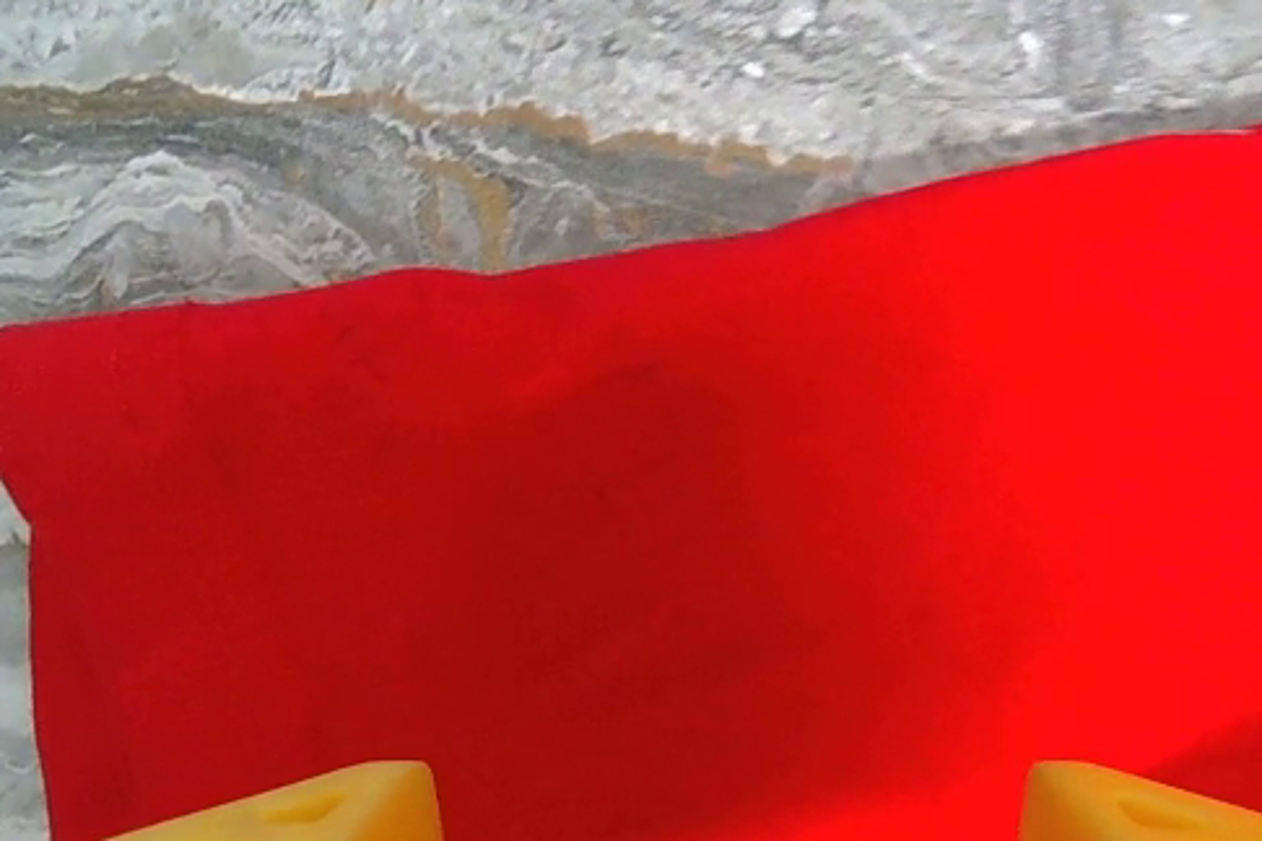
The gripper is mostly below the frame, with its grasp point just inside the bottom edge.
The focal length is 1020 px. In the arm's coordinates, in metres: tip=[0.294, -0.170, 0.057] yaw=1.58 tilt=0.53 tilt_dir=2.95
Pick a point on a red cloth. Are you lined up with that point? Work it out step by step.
Red cloth: at (728, 554)
Where the gripper would land: (694, 732)
Error right in the image ≈ 0.004 m
Error up in the image ≈ 0.023 m
Image right, in the arm's axes = (cos(yaw), sin(yaw)) = (cos(1.58), sin(1.58)) = (-0.009, 1.000)
Image up, in the arm's axes = (-sin(yaw), cos(yaw)) = (-1.000, -0.009)
Move = error right × image right + error up × image up = 0.004 × (-0.009, 1.000) + 0.023 × (-1.000, -0.009) = (-0.023, 0.004) m
Goal = tip + move = (0.294, -0.170) + (-0.023, 0.004) = (0.271, -0.166) m
Distance to move = √((-0.023)² + 0.004²) = 0.023 m
Lined up (within 0.02 m)? 0.023 ≥ 0.02, so no
